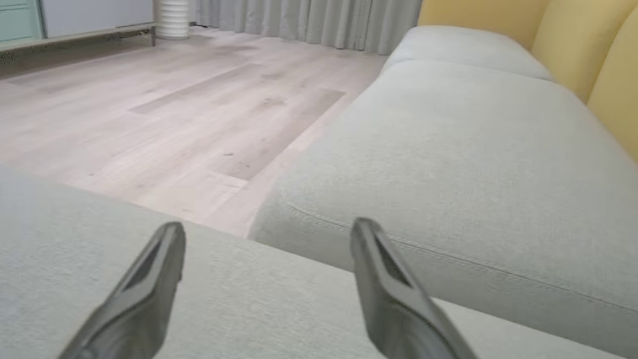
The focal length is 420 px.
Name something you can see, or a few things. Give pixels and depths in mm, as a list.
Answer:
- yellow-backed sofa (566, 115): 945 mm

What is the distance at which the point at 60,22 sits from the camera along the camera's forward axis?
2.06 meters

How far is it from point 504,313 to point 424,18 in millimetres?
2532

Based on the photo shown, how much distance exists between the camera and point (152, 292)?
0.260ft

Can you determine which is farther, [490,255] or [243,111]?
[243,111]

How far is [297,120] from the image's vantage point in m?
1.83

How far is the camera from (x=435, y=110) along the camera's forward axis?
2.754ft

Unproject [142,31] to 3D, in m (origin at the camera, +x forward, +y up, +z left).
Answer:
(2.817, 1.038, 1.229)

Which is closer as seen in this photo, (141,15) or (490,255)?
(490,255)

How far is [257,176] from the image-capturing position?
1300mm

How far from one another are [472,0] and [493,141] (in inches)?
82.78

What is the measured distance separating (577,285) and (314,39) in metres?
3.48

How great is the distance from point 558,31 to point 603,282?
1.74 m

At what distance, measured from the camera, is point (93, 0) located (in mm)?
2237

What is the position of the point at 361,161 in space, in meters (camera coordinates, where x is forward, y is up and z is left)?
(0.607, 0.025, -0.060)

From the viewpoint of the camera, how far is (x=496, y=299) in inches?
18.02

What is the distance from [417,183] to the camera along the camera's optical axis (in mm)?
559

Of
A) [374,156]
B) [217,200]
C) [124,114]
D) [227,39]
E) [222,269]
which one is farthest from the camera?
[227,39]
